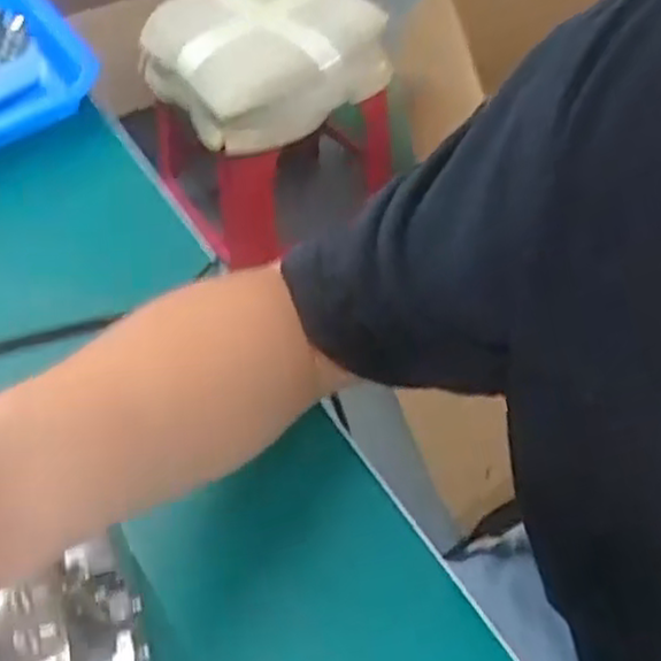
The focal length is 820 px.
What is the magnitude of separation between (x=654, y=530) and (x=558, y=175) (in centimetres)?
16.1

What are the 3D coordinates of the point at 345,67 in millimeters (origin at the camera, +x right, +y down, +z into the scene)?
(20, -377, 1168)

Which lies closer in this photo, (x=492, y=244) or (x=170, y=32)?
(x=492, y=244)

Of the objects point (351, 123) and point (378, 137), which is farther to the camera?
point (351, 123)

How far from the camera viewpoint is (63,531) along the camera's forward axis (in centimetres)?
27.3

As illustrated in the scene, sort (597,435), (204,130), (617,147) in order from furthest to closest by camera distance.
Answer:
(204,130) → (597,435) → (617,147)

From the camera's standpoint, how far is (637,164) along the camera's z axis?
29.2 cm

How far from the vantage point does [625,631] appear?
1.343 feet

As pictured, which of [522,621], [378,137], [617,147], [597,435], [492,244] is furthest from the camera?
[378,137]

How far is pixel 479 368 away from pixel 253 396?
102mm

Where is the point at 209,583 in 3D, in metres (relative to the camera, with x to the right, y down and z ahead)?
(-0.062, 0.128, 0.423)

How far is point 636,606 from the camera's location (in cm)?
39.6

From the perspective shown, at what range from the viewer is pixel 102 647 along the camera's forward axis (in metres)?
0.309

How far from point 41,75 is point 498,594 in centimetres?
49.4

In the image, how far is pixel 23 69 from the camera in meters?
0.593

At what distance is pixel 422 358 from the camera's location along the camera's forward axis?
373 millimetres

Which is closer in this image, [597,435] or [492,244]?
[492,244]

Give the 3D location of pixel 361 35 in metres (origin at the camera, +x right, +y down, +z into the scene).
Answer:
(0.045, -0.444, 1.226)

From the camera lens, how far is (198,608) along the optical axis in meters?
0.421

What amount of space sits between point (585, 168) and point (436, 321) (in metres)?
0.093

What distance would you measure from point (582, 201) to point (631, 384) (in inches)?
2.94

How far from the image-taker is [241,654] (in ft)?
1.365
